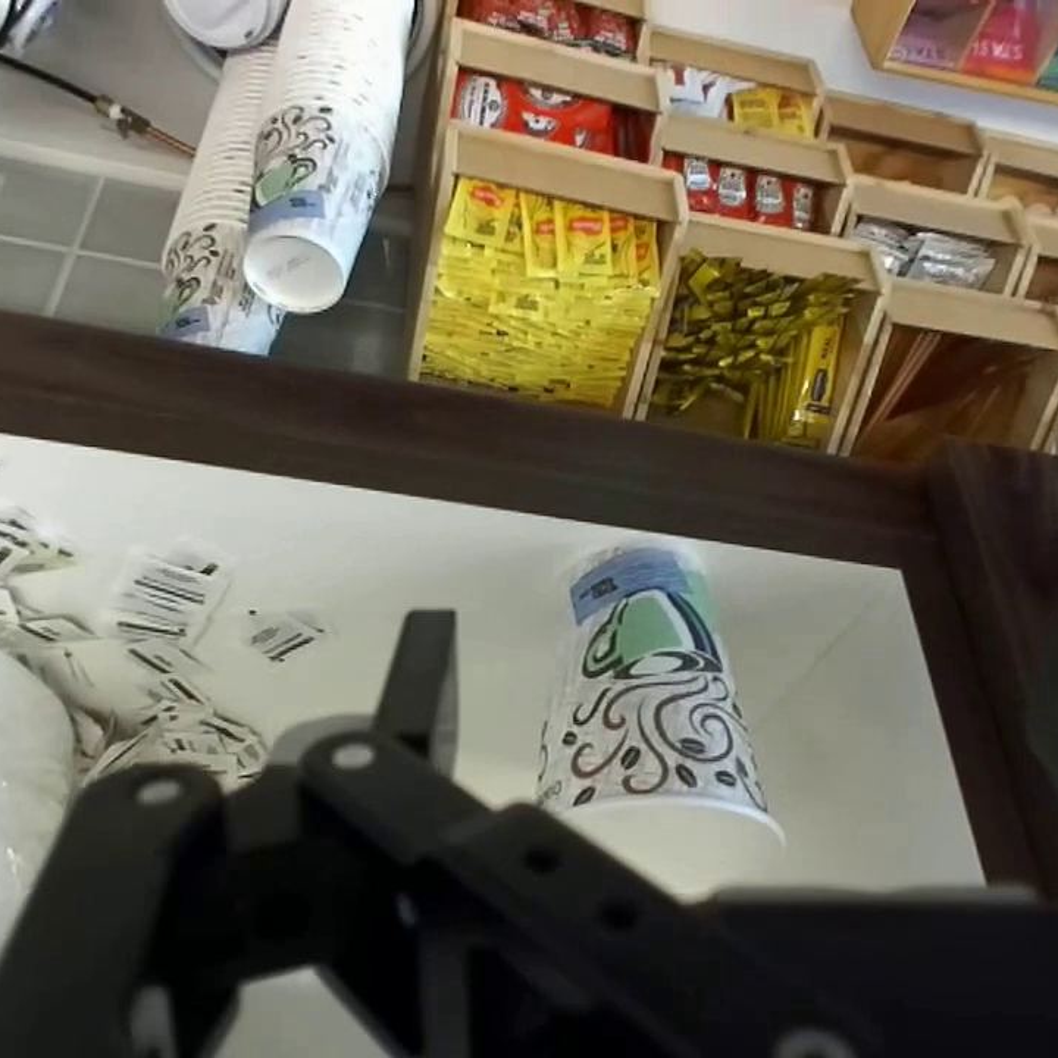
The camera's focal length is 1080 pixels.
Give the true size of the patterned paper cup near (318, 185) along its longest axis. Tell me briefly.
Estimated 5.1 in.

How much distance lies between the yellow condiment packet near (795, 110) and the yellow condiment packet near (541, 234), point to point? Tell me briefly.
It's about 13.1 in.

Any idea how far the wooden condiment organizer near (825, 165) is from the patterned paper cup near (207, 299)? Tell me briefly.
approx 19.7 in

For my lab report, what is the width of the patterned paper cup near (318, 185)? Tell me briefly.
The patterned paper cup near (318, 185): about 2.8 in.

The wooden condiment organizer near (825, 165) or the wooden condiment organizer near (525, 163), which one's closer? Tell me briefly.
The wooden condiment organizer near (525, 163) is nearer the lens.

